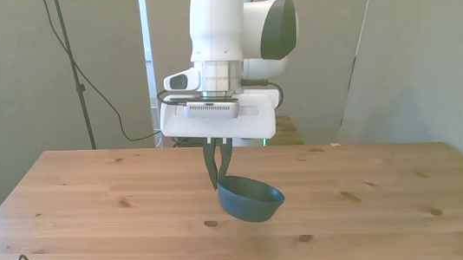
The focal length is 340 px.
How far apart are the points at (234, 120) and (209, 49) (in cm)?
11.9
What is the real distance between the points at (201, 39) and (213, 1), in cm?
5.5
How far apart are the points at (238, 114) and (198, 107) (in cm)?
6.8
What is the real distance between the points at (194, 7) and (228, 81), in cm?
12.0
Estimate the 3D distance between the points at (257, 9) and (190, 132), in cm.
23.2
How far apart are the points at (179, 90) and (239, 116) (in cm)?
10.8
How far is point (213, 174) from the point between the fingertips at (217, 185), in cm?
2.7
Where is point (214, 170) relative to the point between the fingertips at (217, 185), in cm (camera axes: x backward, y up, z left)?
1.9, 2.8, 0.6
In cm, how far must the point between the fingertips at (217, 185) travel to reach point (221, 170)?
3.6
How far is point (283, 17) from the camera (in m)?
0.551
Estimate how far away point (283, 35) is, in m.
0.559
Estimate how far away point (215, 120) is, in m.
0.569
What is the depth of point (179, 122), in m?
0.585
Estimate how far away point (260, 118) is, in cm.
55.1
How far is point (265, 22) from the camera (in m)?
0.560
